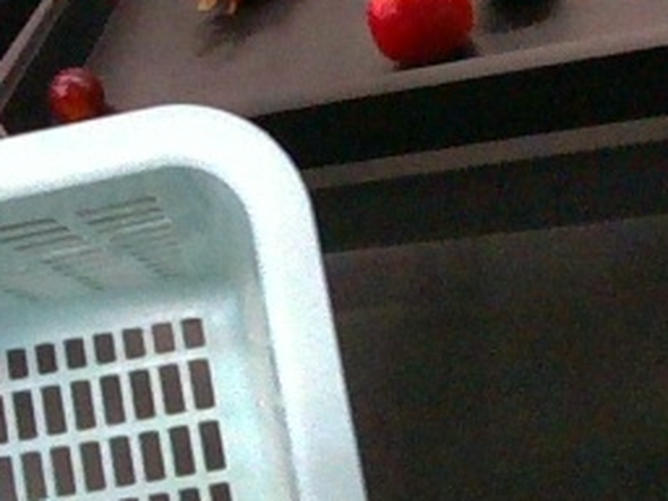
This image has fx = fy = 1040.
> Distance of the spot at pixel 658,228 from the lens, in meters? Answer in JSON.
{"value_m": 0.720}
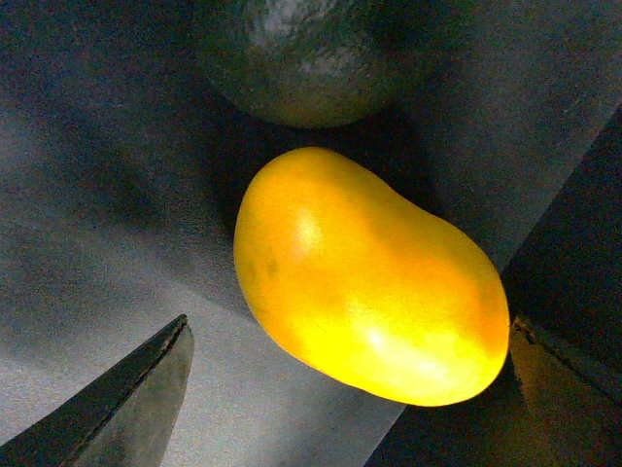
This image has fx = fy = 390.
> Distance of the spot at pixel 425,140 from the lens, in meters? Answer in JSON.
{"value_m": 0.165}
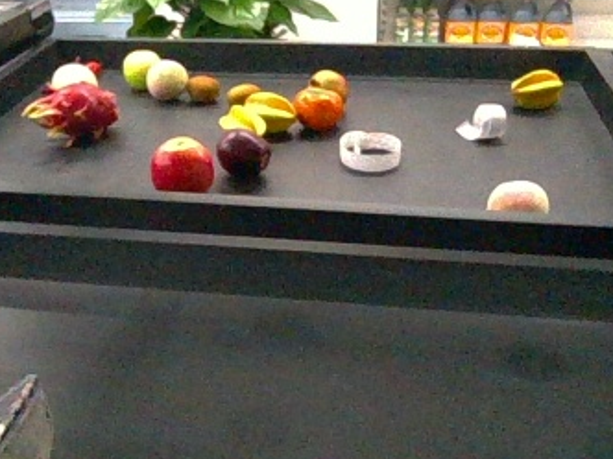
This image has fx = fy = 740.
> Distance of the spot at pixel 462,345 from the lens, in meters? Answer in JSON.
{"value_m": 0.795}
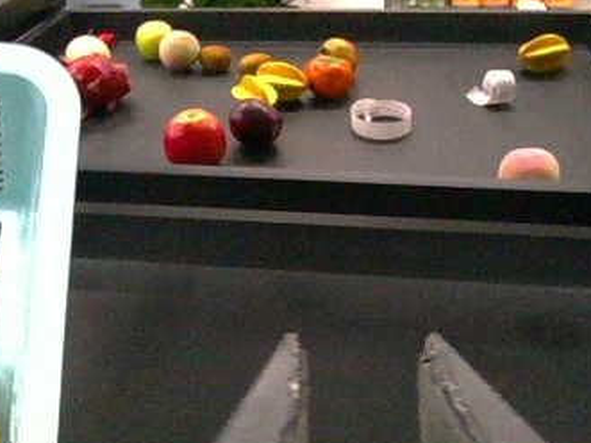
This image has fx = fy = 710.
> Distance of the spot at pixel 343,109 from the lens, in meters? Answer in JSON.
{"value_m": 1.231}
